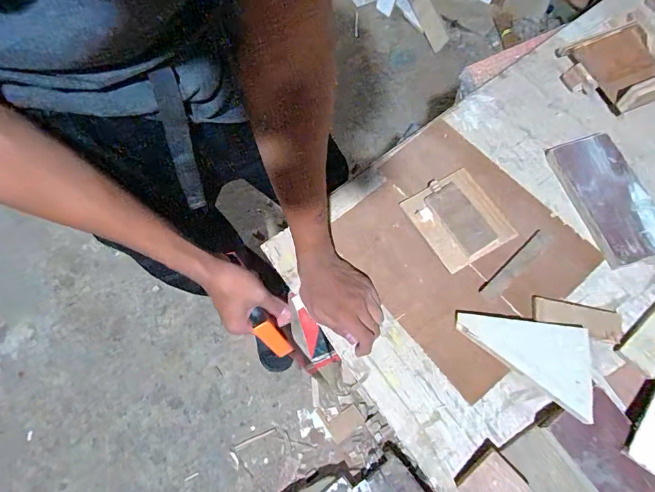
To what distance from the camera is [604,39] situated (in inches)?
25.30

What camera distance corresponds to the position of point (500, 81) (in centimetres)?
65.7

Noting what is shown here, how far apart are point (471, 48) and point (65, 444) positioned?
2.024 metres

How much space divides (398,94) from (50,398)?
5.437ft

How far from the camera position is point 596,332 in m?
0.497

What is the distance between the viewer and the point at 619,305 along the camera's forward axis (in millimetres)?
520

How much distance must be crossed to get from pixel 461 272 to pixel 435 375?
0.145 metres

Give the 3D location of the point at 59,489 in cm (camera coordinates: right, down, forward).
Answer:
(-78.2, 71.1, 112.3)

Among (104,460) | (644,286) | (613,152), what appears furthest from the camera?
(104,460)

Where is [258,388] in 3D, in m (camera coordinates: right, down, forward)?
(-0.214, 0.440, 1.190)

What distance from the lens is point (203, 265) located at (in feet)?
1.482

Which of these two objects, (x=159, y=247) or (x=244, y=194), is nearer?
(x=159, y=247)

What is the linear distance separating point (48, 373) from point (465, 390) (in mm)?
1337

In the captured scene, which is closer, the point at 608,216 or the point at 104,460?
the point at 608,216

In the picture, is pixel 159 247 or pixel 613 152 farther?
pixel 613 152

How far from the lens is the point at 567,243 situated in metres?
0.540

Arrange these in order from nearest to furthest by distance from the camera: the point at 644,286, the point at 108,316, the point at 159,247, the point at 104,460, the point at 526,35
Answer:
the point at 159,247, the point at 644,286, the point at 104,460, the point at 108,316, the point at 526,35

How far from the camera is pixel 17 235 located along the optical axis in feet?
4.523

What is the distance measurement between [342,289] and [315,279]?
0.126 feet

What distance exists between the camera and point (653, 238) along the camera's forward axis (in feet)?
1.727

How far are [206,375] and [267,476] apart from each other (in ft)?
1.126

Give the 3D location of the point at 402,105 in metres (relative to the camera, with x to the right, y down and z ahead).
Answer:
(0.305, -0.574, 1.565)

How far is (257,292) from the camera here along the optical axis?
1.594 ft
